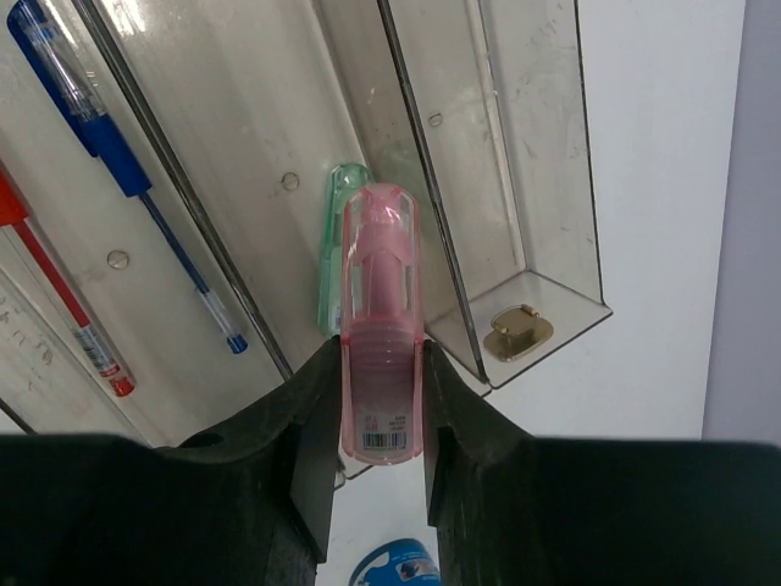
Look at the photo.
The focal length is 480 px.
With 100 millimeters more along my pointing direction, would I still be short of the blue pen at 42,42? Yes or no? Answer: no
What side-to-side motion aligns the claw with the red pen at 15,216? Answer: left: 130 millimeters
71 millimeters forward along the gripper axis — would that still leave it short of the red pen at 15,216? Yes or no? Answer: no
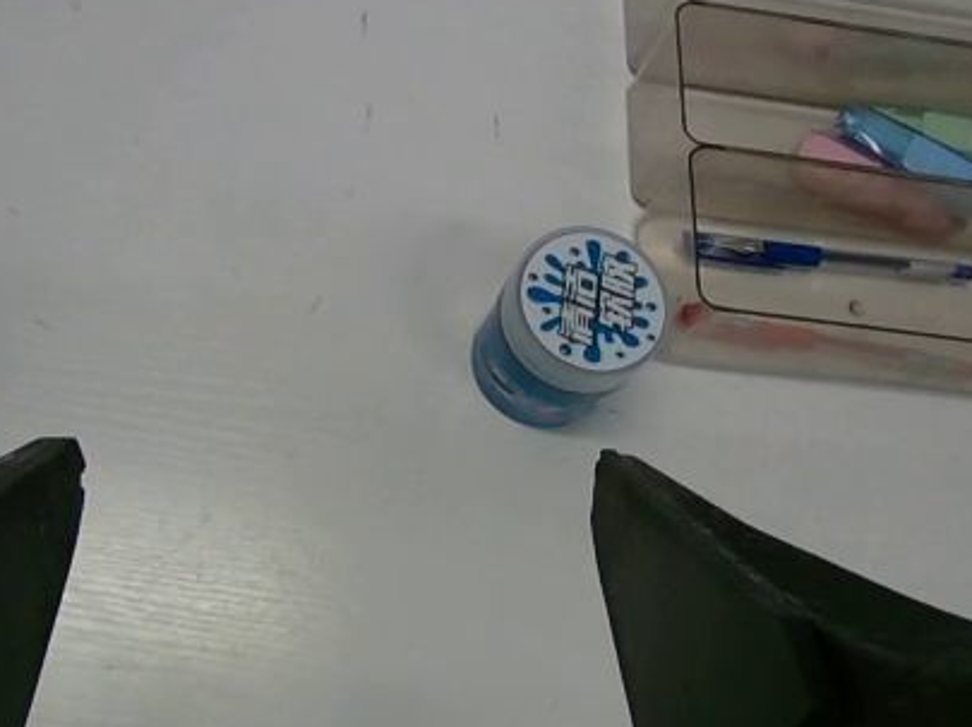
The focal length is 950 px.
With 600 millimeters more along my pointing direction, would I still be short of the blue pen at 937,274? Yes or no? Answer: no
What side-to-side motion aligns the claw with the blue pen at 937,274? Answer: right: 288 millimeters
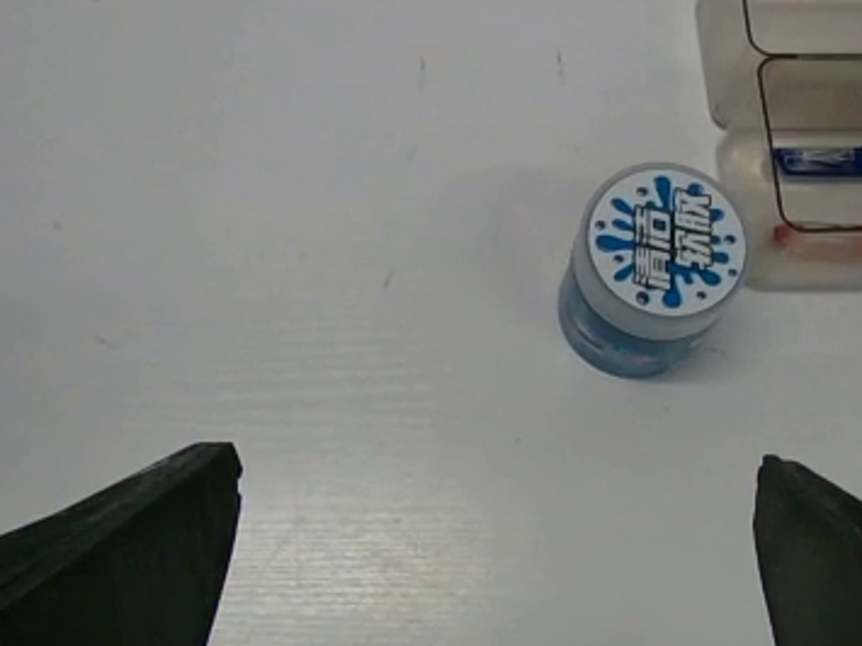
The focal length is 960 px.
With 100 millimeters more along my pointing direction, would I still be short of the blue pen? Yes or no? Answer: yes
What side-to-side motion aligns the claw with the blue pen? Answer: right: 125 millimeters
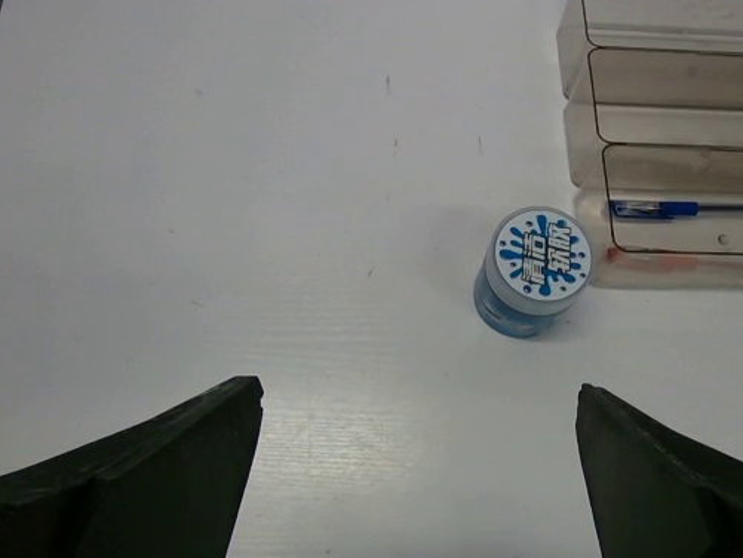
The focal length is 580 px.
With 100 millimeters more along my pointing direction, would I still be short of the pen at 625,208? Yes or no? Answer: yes
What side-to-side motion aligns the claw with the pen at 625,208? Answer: right: 142 millimeters
